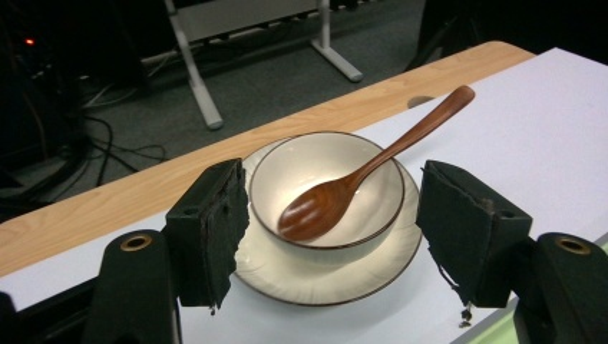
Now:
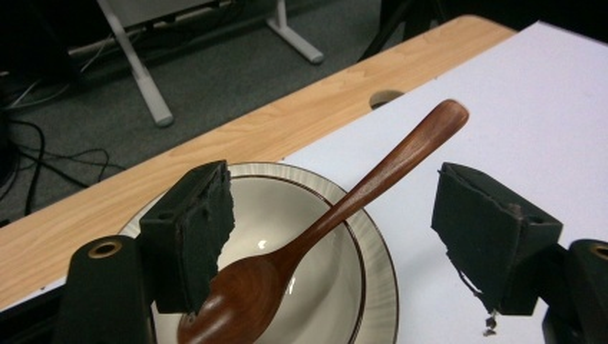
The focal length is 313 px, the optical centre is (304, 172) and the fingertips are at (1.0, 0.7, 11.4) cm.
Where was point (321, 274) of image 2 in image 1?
[371, 203]
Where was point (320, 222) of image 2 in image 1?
[377, 158]
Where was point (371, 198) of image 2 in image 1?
[407, 146]
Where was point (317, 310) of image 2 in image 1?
[367, 223]
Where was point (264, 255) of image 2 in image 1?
[338, 179]
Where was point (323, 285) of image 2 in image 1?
[371, 210]
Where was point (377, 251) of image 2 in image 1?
[412, 191]
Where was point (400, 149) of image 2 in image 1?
[430, 115]
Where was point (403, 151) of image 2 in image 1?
[432, 116]
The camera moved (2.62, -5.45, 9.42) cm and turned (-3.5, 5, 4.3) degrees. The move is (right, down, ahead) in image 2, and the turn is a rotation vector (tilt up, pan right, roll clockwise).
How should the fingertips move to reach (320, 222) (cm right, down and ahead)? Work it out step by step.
Same point in image 1: (377, 158)
Lens distortion: small
Without the rotation = (377, 158) rotated by (3.5, -5, -4.3) degrees = (347, 135)
Parallax in y = 135 − 222 = -87 px
Pixels from centre = 135 − 172 = -37 px
Depth = (focal length × move down − pixels from centre × move ahead) / parallax = (313 × (-5.45) − (-37) × 9.42) / (-87) = (-1705.85 − (-348.54)) / (-87) = -1357.31 / (-87) = 15.6 cm
Right of the camera = (x − centre x) × depth / focal length = (320 − 304) × 15.6 / 313 = 0.8 cm
Down from the camera = (y − centre y) × depth / focal length = (222 − 172) × 15.6 / 313 = 2.5 cm
Offset = (right, down, depth) − fingertips = (0.8, 2.5, 15.6) − (1.0, 0.7, 11.4) = (-0.2, 1.8, 4.2) cm
Between the fingers? no
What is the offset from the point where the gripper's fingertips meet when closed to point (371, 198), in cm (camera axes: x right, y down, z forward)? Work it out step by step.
Same point in image 1: (407, 146)
Lens distortion: small
Without the rotation = (407, 146) rotated by (3.5, -5, -4.3) degrees = (375, 121)
Parallax in y = 121 − 198 = -77 px
Pixels from centre = 121 − 172 = -51 px
Depth = (focal length × move down − pixels from centre × move ahead) / parallax = (313 × (-5.45) − (-51) × 9.42) / (-77) = (-1705.85 − (-480.42)) / (-77) = -1225.43 / (-77) = 15.9 cm
Right of the camera = (x − centre x) × depth / focal length = (371 − 304) × 15.9 / 313 = 3.4 cm
Down from the camera = (y − centre y) × depth / focal length = (198 − 172) × 15.9 / 313 = 1.3 cm
Offset = (right, down, depth) − fingertips = (3.4, 1.3, 15.9) − (1.0, 0.7, 11.4) = (2.4, 0.6, 4.5) cm
Between the fingers? no
